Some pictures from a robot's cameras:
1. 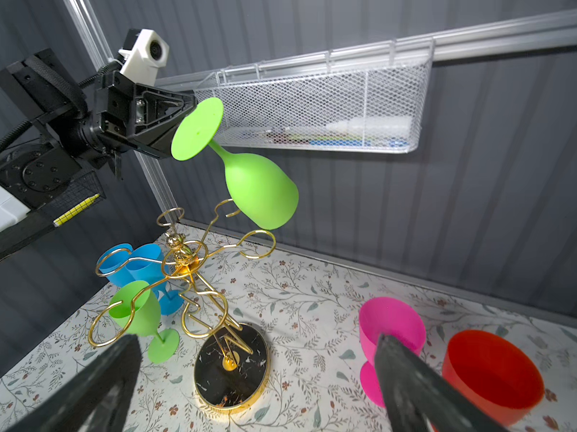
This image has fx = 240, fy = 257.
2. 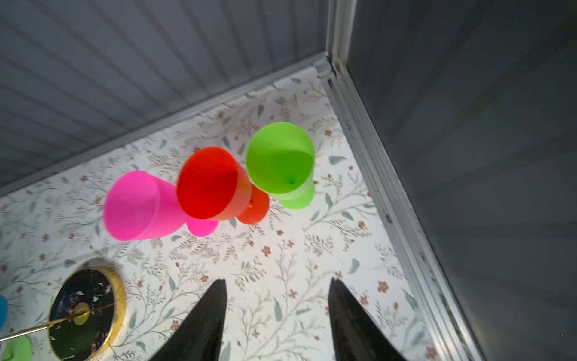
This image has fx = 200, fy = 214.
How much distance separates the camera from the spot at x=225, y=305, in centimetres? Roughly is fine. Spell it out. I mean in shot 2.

eight centimetres

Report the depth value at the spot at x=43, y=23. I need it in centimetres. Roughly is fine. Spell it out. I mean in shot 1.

fifty-two centimetres

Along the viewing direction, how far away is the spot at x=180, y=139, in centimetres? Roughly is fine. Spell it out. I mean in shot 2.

forty-seven centimetres

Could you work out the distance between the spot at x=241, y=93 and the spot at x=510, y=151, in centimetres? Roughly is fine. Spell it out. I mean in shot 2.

forty-four centimetres

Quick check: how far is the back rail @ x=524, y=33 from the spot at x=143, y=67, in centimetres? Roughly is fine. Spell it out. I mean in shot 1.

forty-eight centimetres

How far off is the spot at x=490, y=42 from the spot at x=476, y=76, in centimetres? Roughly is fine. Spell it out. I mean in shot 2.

three centimetres

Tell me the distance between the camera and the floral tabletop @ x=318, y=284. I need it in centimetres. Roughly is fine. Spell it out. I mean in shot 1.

sixty-three centimetres

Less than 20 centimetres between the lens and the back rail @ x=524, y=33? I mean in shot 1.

no

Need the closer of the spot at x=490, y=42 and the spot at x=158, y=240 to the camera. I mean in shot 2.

the spot at x=490, y=42

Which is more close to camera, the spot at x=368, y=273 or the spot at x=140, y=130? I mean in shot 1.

the spot at x=140, y=130

